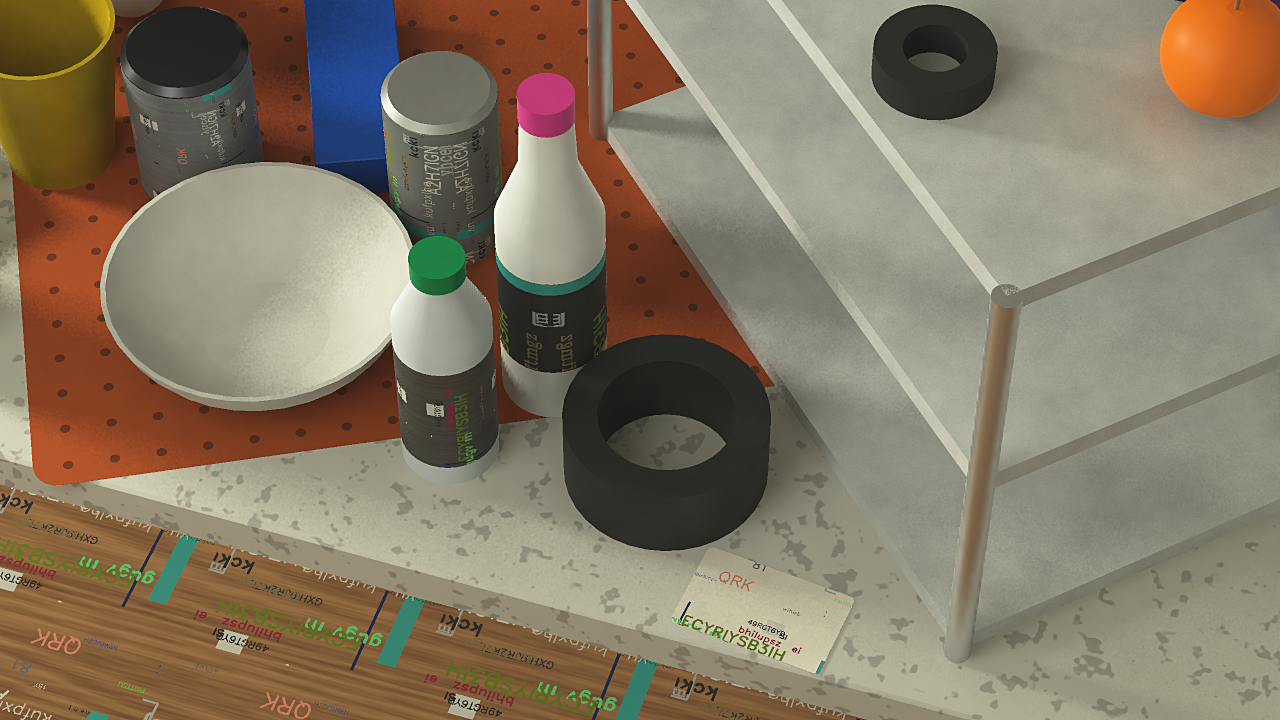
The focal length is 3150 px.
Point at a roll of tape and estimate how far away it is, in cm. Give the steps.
Position in the image: (931, 86)
Edges: (872, 57), (995, 67)
Size in the image = √((995 − 872)² + (67 − 57)²) = 123 px
True size ≈ 5.9 cm
Depth = focal length × true size ÷ size in the image = 3150 × 5.9 ÷ 123 = 151.1 cm
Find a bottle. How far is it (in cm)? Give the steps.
Position in the image: (549, 254)
Edges: (495, 245), (605, 244)
Size in the image = √((605 − 495)² + (245 − 244)²) = 110 px
True size ≈ 5.9 cm
Depth = focal length × true size ÷ size in the image = 3150 × 5.9 ÷ 110 = 169.0 cm
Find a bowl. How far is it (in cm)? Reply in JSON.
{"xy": [256, 285], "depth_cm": 183.6}
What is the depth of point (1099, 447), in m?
1.750
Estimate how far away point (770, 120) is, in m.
1.716
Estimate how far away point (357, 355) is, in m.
1.791
